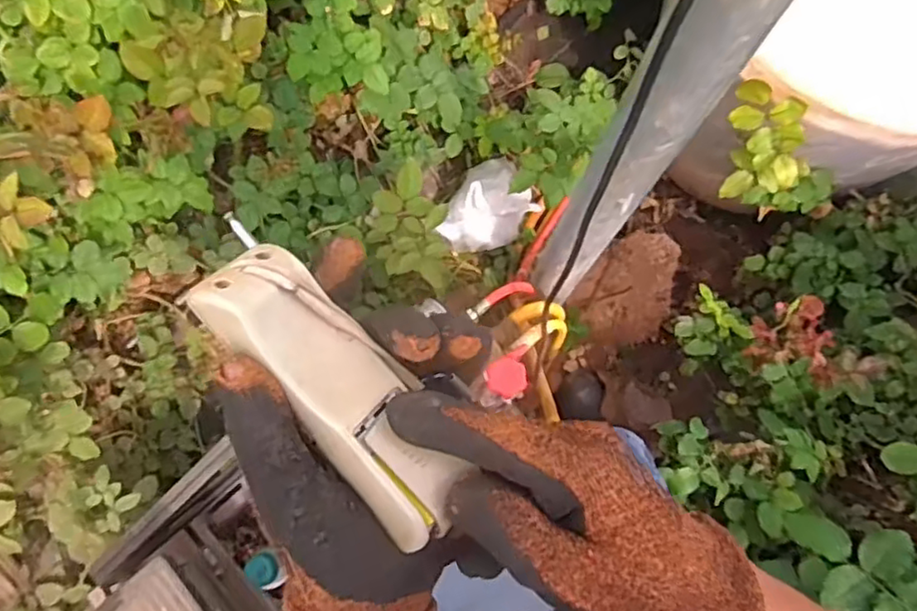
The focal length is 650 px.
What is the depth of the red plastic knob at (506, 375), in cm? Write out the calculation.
Opposite edges: (506, 355), (506, 400)
True size ~ 5.1 cm
Size in pixels = 400 - 355 = 45 px
Depth = focal length * true size / size in pixels = 650 * 5.1 / 45 = 73.7 cm
